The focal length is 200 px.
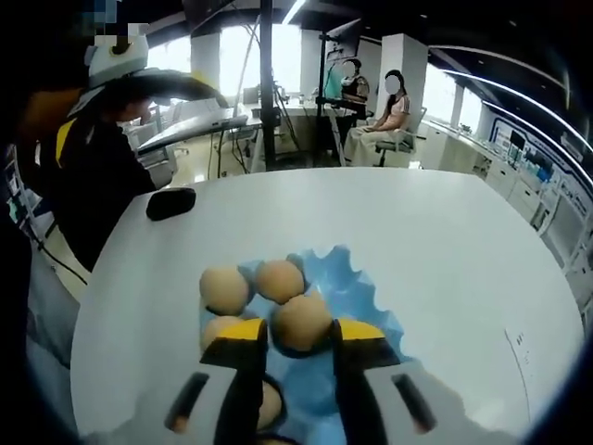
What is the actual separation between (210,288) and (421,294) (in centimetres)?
21.1

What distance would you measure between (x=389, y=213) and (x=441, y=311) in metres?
0.178

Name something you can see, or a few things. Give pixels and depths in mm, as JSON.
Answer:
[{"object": "blue egg tray", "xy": [357, 287], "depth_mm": 158}]

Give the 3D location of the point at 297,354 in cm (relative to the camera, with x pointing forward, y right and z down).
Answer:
(11.3, 0.0, 8.6)

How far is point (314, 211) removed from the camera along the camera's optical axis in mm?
290

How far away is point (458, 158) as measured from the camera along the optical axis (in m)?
2.082

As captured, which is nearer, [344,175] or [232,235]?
[232,235]

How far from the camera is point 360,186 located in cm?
35.7

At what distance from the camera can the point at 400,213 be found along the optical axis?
0.967 ft

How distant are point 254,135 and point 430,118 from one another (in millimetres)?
4713

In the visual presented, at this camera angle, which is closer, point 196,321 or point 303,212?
point 196,321

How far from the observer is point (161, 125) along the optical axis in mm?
1095

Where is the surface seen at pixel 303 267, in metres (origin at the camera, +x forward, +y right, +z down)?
(0.170, 0.004, 0.035)

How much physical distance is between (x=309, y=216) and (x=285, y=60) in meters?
4.071

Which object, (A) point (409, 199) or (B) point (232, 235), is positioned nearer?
(B) point (232, 235)

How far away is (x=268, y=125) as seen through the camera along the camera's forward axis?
0.498 meters

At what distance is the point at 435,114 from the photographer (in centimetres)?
351.1

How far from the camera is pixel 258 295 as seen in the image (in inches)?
5.64
